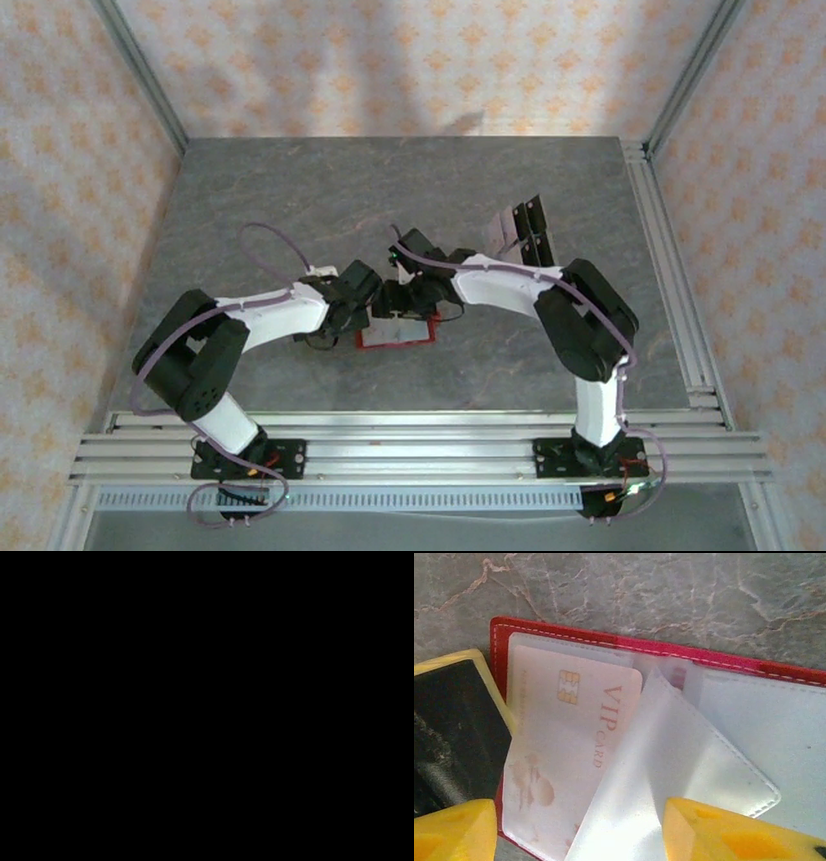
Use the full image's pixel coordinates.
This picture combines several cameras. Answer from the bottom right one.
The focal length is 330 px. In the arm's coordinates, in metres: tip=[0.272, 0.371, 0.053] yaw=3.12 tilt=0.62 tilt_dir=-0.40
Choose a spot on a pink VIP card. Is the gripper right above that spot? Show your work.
Pink VIP card: at (558, 743)
Spot straight below the gripper: (611, 783)
Error right in the image: about -0.027 m
Error up in the image: about 0.005 m
Image right, in the arm's axes = (cos(yaw), sin(yaw)) = (cos(3.12), sin(3.12)) = (-1.000, 0.022)
Image up, in the arm's axes = (-sin(yaw), cos(yaw)) = (-0.022, -1.000)
Move = error right * image right + error up * image up = -0.027 * (-1.000, 0.022) + 0.005 * (-0.022, -1.000) = (0.027, -0.006) m
Goal = tip + move = (0.272, 0.371) + (0.027, -0.006) = (0.299, 0.365) m
Length of the move = sqrt(0.027^2 + (-0.006)^2) = 0.028 m
Lined up (within 0.02 m)? 0.028 >= 0.02, so no
